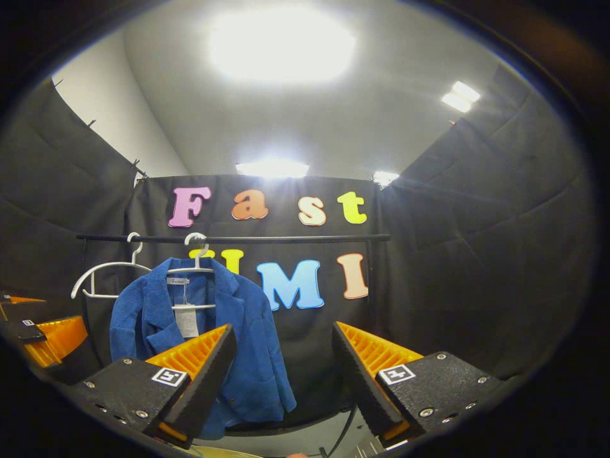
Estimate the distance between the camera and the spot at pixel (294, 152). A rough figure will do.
Roughly 277 centimeters.
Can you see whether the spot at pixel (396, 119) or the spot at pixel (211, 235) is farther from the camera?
The spot at pixel (396, 119).
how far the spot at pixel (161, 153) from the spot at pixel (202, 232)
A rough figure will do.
Roughly 194 centimeters.
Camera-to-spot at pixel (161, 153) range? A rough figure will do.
Roughly 201 centimeters.
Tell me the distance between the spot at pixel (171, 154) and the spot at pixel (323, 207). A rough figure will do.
Roughly 248 centimeters.
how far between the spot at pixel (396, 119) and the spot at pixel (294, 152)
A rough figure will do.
Roughly 156 centimeters.
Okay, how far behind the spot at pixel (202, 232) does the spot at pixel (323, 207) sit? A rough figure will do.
Roughly 20 centimeters.
